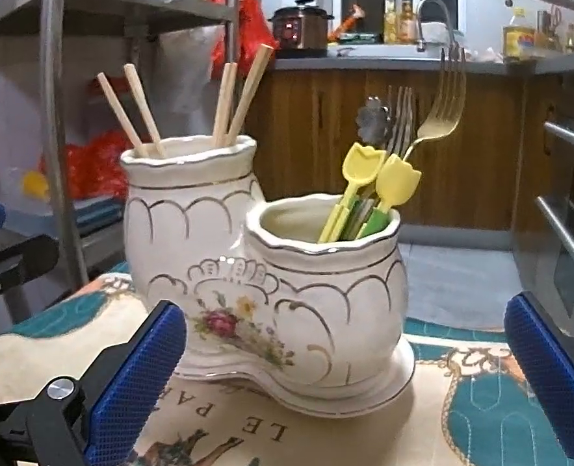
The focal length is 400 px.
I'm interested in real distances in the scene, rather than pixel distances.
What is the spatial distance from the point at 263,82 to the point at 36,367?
1.620m

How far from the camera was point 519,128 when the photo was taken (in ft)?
4.385

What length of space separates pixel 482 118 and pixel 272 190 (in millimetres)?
983

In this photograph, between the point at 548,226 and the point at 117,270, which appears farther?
the point at 548,226

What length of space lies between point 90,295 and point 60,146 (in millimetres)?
291

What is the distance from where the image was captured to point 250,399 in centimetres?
24.4

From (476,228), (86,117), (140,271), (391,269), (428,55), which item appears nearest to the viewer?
(391,269)

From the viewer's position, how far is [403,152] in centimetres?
22.0

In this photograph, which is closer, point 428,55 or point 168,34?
point 168,34

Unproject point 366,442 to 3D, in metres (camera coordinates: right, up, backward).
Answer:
(0.040, -0.121, -0.203)

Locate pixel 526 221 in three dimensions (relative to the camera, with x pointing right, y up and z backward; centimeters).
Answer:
(84.3, 2.4, -123.8)

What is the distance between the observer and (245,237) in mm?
210

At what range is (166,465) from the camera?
0.190 meters

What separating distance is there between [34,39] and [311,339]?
969 millimetres

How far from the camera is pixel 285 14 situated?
5.374 feet

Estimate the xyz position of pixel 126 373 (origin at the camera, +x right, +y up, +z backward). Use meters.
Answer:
(-0.036, -0.031, -0.079)

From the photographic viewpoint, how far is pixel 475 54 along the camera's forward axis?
1670 millimetres

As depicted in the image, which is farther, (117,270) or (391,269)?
(117,270)

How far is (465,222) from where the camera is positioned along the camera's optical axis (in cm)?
156.5

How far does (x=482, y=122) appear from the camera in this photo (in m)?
1.390

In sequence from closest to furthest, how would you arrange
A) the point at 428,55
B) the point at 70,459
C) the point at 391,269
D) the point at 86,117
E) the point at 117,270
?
1. the point at 70,459
2. the point at 391,269
3. the point at 117,270
4. the point at 86,117
5. the point at 428,55

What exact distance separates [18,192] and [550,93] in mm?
1397

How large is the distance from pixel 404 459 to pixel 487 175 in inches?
59.59
